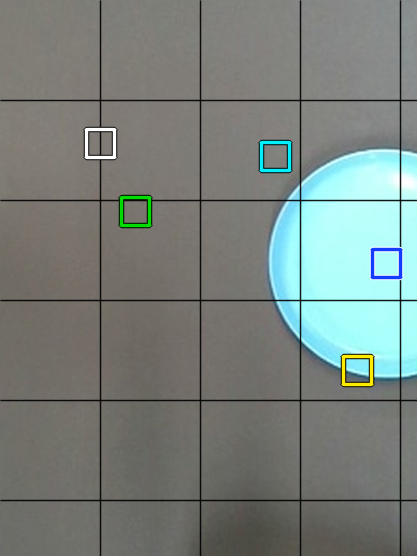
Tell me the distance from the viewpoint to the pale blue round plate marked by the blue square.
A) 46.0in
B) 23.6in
B
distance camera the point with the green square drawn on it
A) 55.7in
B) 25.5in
B
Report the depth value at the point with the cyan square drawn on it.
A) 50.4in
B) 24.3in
B
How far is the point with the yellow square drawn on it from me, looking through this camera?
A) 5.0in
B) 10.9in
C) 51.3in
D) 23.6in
D
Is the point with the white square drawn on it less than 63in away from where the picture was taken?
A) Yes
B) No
A
